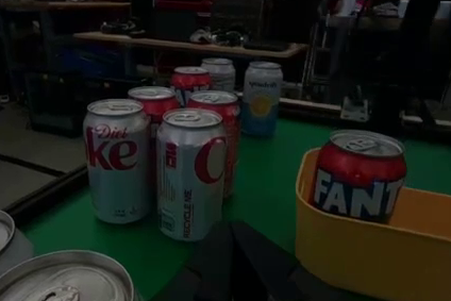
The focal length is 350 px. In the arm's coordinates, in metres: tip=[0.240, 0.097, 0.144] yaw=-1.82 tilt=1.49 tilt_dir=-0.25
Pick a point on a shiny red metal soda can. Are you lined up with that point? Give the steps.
Shiny red metal soda can: pixel (360, 176)
Going straight down, the gripper lands: below the picture
Gap right in the picture ≈ 0.112 m
Gap up in the picture ≈ 0.142 m
Picture right, in the arm's axes = (cos(yaw), sin(yaw)) = (cos(-1.82), sin(-1.82)) = (-0.247, -0.969)
Picture up, in the arm's axes = (-sin(yaw), cos(yaw)) = (0.969, -0.247)
Move = gap right × picture right + gap up × picture up = 0.112 × (-0.247, -0.969) + 0.142 × (0.969, -0.247) = (0.110, -0.144) m
Target = tip + move = (0.240, 0.097) + (0.110, -0.144) = (0.350, -0.047) m
Length of the move = √(0.110² + (-0.144)²) = 0.181 m
Lined up (within 0.02 m)? 0.181 ≥ 0.02, so no
